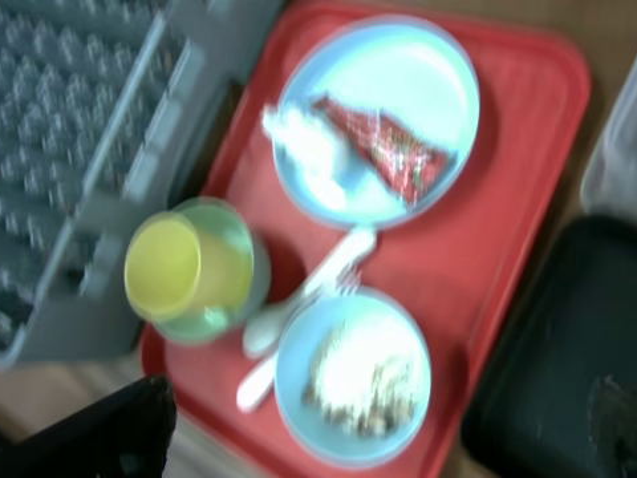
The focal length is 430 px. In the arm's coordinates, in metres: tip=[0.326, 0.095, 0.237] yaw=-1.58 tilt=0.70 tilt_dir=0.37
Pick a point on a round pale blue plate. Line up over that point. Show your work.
Round pale blue plate: pixel (392, 67)
Where the gripper would land: (475, 350)
Error right in the picture ≈ -0.064 m
Error up in the picture ≈ 0.241 m
Picture right, in the arm's axes = (cos(yaw), sin(yaw)) = (cos(-1.58), sin(-1.58)) = (-0.009, -1.000)
Picture up, in the arm's axes = (-sin(yaw), cos(yaw)) = (1.000, -0.009)
Move = error right × picture right + error up × picture up = -0.064 × (-0.009, -1.000) + 0.241 × (1.000, -0.009) = (0.242, 0.062) m
New position = tip + move = (0.326, 0.095) + (0.242, 0.062) = (0.568, 0.157) m
Distance to move = √(0.242² + 0.062²) = 0.250 m
Lined up before moving (within 0.02 m)? 0.250 ≥ 0.02, so no
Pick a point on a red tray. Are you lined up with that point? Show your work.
Red tray: pixel (445, 264)
Where the gripper would land: (475, 350)
Error right in the picture ≈ -0.023 m
Error up in the picture ≈ 0.065 m
Picture right, in the arm's axes = (cos(yaw), sin(yaw)) = (cos(-1.58), sin(-1.58)) = (-0.009, -1.000)
Picture up, in the arm's axes = (-sin(yaw), cos(yaw)) = (1.000, -0.009)
Move = error right × picture right + error up × picture up = -0.023 × (-0.009, -1.000) + 0.065 × (1.000, -0.009) = (0.065, 0.022) m
New position = tip + move = (0.326, 0.095) + (0.065, 0.022) = (0.391, 0.117) m
Distance to move = √(0.065² + 0.022²) = 0.069 m
Lined up (within 0.02 m)? 0.069 ≥ 0.02, so no
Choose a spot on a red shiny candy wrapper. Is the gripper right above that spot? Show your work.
Red shiny candy wrapper: pixel (409, 163)
Where the gripper would land: (475, 350)
Error right in the picture ≈ -0.047 m
Error up in the picture ≈ 0.147 m
Picture right, in the arm's axes = (cos(yaw), sin(yaw)) = (cos(-1.58), sin(-1.58)) = (-0.009, -1.000)
Picture up, in the arm's axes = (-sin(yaw), cos(yaw)) = (1.000, -0.009)
Move = error right × picture right + error up × picture up = -0.047 × (-0.009, -1.000) + 0.147 × (1.000, -0.009) = (0.147, 0.046) m
New position = tip + move = (0.326, 0.095) + (0.147, 0.046) = (0.473, 0.141) m
Distance to move = √(0.147² + 0.046²) = 0.154 m
Lined up (within 0.02 m)? 0.154 ≥ 0.02, so no
